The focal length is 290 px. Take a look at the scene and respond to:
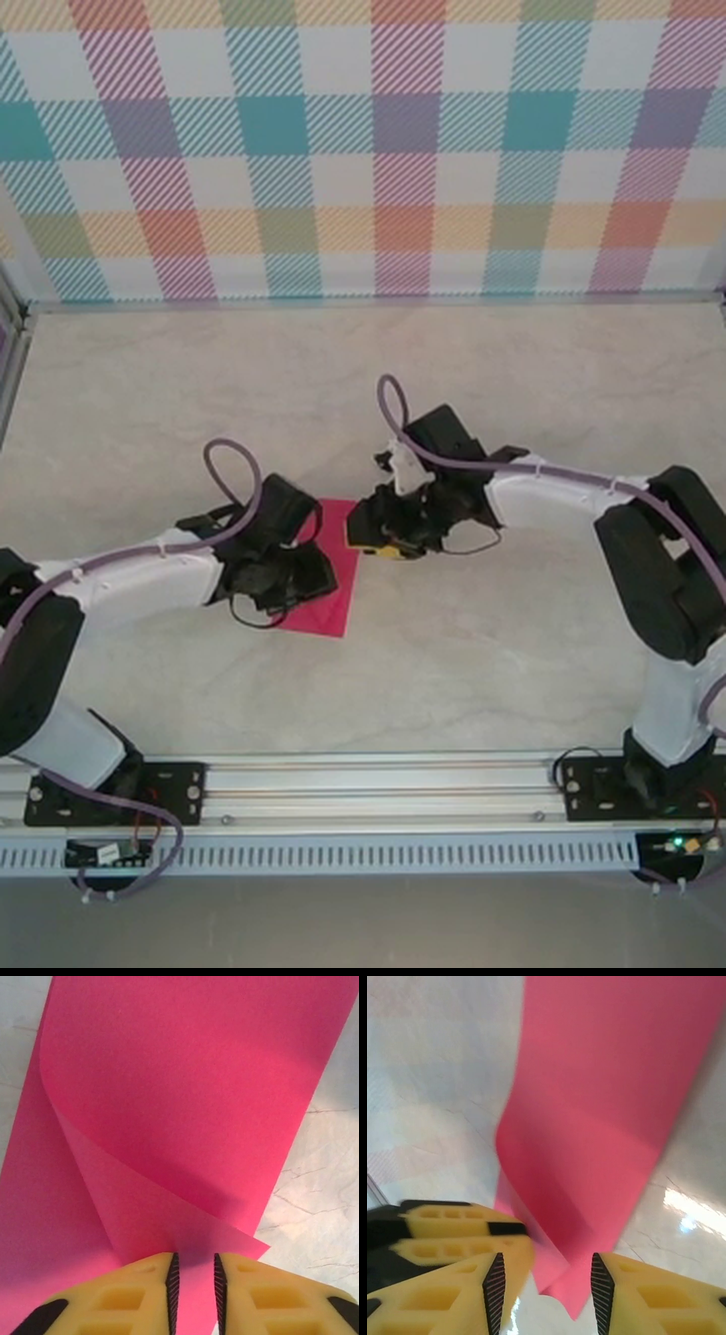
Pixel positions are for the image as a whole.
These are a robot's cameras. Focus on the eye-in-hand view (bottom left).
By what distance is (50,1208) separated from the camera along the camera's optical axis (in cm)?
8.9

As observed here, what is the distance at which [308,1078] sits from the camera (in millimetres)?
115

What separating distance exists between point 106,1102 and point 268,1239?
94mm

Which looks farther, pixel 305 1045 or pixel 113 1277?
pixel 305 1045

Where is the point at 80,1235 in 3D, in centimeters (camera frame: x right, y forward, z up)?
(-3.1, 9.4, -2.5)

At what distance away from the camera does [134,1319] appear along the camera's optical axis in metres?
0.057

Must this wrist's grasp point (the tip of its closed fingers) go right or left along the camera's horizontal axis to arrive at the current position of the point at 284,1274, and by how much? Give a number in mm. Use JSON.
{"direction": "right", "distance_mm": 21}

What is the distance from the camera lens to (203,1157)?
105 millimetres

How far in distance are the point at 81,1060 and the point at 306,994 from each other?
0.084m

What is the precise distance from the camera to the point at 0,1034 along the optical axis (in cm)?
7.5

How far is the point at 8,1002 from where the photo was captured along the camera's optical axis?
0.074 meters

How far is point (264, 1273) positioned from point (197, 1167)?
0.144 feet

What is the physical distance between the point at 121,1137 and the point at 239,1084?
0.045 metres

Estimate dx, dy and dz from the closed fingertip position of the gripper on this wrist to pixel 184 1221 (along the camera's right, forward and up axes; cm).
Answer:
(-0.4, 0.9, 1.3)

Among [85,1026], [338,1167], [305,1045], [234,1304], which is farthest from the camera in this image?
[338,1167]

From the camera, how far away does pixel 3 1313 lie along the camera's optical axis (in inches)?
3.65

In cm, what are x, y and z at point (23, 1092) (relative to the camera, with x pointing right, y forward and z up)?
(-4.1, 8.0, 1.7)

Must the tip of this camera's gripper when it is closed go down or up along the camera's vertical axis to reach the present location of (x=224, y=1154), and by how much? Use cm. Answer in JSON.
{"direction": "up", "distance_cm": 3.6}

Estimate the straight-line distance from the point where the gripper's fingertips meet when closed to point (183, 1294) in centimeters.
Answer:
3.1

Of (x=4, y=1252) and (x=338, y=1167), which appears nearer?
(x=4, y=1252)

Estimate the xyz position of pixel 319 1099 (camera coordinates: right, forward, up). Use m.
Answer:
(0.060, 0.121, 0.024)

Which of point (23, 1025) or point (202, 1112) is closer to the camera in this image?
point (23, 1025)

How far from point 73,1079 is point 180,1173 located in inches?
1.78

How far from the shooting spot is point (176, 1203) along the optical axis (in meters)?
0.099

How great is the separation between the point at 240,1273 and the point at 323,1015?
0.101 m

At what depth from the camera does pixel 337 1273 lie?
0.530 feet

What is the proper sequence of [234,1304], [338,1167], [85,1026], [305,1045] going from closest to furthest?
[234,1304] < [85,1026] < [305,1045] < [338,1167]
